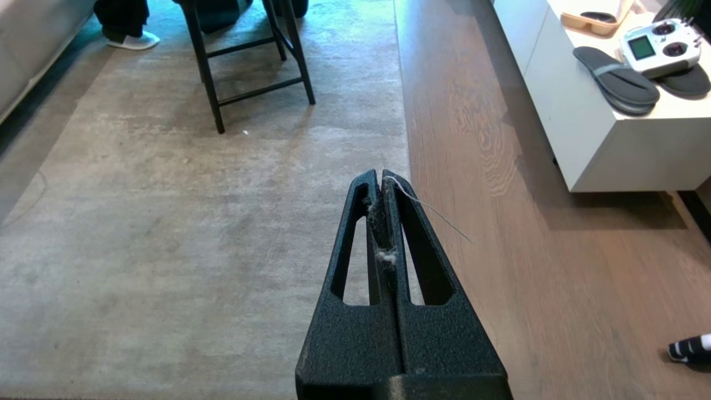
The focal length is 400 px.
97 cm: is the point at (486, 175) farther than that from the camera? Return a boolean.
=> true
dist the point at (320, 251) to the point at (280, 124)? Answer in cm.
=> 62.3 cm
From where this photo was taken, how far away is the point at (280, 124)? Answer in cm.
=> 159.9 cm
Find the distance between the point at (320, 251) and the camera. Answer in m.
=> 1.247 m
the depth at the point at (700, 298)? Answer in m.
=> 1.140 m
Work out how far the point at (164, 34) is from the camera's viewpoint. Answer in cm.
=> 203.3 cm
